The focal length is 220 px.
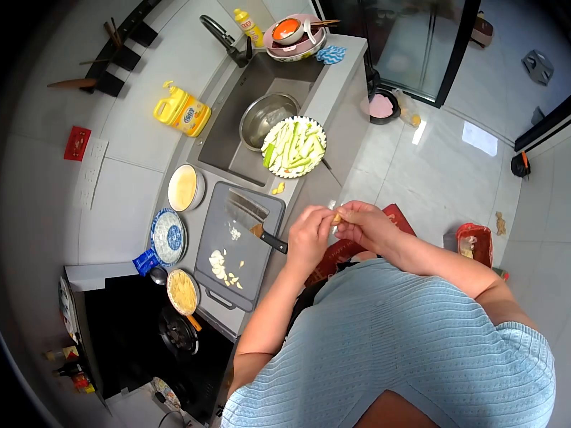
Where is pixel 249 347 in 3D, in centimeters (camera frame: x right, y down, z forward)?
(-7.5, 24.4, 34.7)

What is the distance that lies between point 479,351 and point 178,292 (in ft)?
2.849

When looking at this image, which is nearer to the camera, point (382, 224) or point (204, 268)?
point (382, 224)

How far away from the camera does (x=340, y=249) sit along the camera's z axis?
4.419 feet

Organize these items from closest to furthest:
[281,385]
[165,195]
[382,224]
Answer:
[281,385], [382,224], [165,195]

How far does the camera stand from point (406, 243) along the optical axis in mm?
315

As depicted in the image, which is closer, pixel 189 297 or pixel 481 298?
pixel 481 298

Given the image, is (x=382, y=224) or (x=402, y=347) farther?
(x=382, y=224)

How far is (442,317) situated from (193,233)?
0.820 m

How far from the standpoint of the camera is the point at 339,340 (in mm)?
230

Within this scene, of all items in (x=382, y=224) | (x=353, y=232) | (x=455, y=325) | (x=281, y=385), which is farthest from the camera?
(x=353, y=232)

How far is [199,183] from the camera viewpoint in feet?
2.345

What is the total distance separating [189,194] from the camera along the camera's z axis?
76.5 cm

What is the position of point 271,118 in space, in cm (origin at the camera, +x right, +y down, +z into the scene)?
(-7.1, -41.7, 89.8)

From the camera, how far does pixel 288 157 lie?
60.9 cm

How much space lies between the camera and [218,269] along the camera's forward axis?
2.355 feet

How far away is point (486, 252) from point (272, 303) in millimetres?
1133

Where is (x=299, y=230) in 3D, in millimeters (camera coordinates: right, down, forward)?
(22, 26, 350)

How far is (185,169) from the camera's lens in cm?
75.3

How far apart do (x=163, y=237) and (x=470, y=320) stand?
3.316 feet

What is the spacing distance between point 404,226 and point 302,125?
0.964m

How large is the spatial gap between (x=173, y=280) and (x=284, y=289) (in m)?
0.641

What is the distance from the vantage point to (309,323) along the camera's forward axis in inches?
11.05
